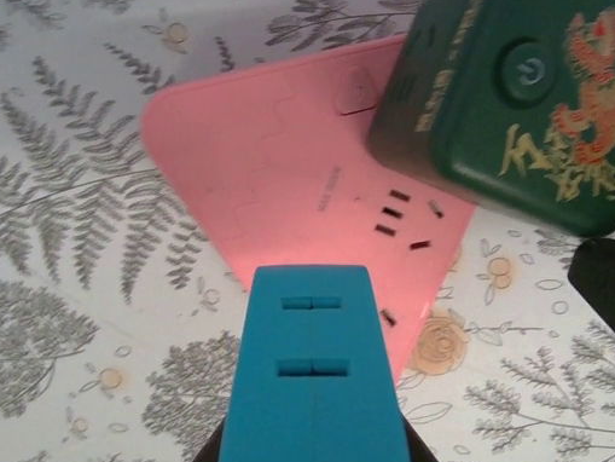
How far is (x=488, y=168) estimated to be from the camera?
0.119 meters

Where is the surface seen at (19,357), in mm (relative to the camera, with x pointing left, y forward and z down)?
(123, 220, 54)

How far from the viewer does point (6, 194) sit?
0.687ft

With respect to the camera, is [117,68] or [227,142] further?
[117,68]

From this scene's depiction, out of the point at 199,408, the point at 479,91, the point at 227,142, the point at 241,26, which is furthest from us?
the point at 199,408

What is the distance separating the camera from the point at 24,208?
0.211m

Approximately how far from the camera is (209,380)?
0.223 m

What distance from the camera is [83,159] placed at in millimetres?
208

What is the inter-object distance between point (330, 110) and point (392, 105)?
0.022 meters

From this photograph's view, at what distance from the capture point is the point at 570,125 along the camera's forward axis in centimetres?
12.0

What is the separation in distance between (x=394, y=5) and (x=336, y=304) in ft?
0.538

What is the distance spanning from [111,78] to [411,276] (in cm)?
13.8

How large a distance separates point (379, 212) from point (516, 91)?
0.072 metres

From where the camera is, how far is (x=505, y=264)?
21.7 centimetres

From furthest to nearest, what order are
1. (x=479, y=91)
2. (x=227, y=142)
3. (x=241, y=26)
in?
(x=241, y=26) → (x=227, y=142) → (x=479, y=91)

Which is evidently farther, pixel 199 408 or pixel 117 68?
pixel 199 408

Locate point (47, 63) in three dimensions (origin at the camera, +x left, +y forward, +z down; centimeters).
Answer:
(10.2, 20.3, -6.5)

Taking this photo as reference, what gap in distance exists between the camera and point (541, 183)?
0.122m

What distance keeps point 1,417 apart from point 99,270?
81 millimetres

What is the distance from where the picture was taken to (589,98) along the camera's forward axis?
0.393ft

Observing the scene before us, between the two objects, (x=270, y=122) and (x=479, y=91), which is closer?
(x=479, y=91)

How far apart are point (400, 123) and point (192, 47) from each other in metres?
0.103

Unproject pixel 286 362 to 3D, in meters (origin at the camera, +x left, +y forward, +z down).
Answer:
(0.003, 0.064, 0.016)
